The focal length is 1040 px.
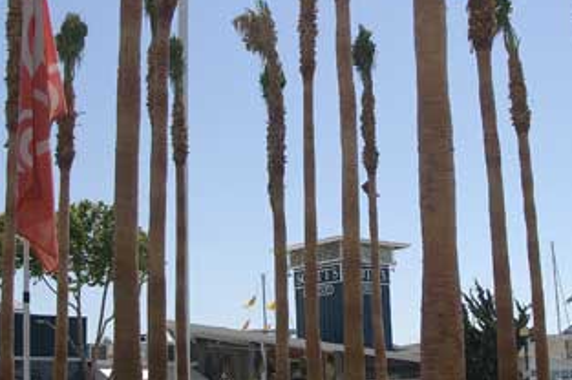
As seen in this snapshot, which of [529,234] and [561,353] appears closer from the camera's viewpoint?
[529,234]

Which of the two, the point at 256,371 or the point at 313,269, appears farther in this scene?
the point at 256,371

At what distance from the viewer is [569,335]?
258ft

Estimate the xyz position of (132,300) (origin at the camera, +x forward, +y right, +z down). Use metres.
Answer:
(16.05, -2.31, 1.66)

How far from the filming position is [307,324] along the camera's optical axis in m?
27.6

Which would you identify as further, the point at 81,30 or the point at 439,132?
the point at 81,30

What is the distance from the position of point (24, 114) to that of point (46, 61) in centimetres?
56

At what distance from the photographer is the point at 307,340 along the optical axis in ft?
89.6

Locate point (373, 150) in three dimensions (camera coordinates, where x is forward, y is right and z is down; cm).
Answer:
(3418, 289, -130)

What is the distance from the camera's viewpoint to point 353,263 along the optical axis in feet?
71.6

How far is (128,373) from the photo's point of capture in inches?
633

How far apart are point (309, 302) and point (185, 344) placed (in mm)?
8353

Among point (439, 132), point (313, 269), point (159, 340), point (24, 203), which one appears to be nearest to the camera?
point (24, 203)

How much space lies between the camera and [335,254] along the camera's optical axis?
5969 cm

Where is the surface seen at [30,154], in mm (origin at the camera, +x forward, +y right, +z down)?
(9440, -2286, -326)

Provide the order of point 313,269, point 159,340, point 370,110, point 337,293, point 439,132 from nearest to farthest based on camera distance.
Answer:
point 439,132 < point 159,340 < point 313,269 < point 370,110 < point 337,293

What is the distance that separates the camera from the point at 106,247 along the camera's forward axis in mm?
54808

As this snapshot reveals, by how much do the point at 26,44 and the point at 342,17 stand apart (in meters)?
13.1

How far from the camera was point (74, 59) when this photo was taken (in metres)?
35.2

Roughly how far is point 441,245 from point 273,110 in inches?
889

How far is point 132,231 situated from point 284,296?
13.9 m

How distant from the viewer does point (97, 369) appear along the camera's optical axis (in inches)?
2178

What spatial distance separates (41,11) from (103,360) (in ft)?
174
